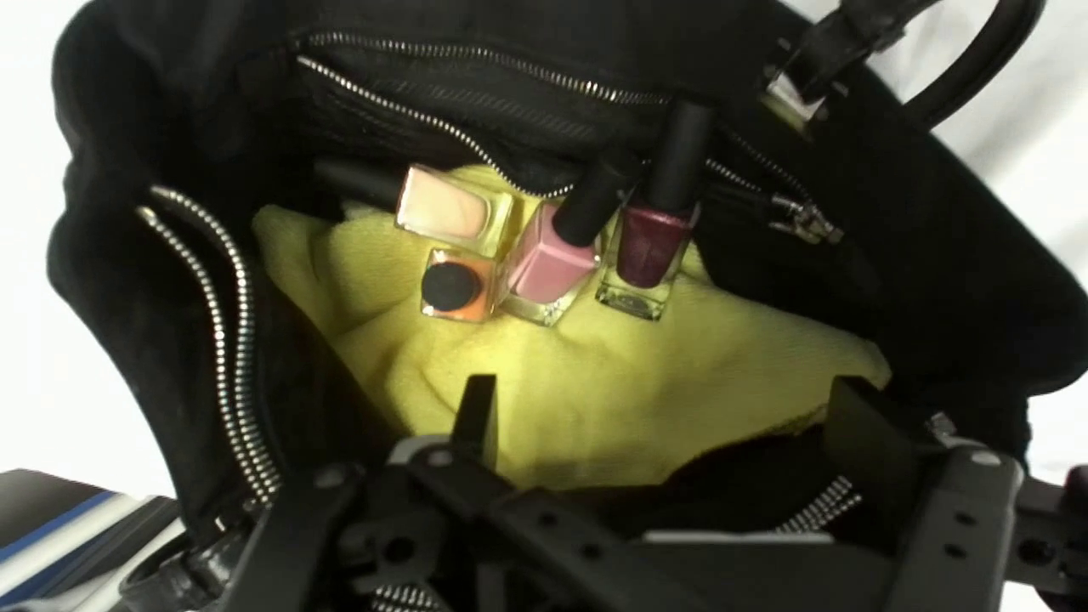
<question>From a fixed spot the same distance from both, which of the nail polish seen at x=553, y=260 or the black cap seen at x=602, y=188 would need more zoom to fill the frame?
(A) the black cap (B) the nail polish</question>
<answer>A</answer>
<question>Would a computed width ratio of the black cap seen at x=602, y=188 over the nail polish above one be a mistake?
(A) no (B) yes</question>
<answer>B</answer>
